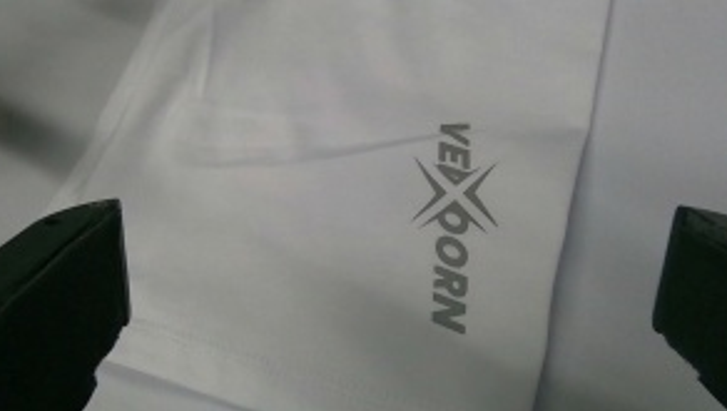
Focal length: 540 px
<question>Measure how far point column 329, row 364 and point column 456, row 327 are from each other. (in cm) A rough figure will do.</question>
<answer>about 4 centimetres</answer>
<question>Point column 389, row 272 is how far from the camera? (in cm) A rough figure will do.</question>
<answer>about 16 centimetres</answer>
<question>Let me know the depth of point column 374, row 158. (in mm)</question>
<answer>about 181 millimetres</answer>
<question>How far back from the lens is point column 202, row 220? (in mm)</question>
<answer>about 192 millimetres</answer>
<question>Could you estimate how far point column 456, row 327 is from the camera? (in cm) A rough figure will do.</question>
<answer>about 15 centimetres</answer>
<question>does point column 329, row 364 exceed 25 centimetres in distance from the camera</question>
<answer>no</answer>
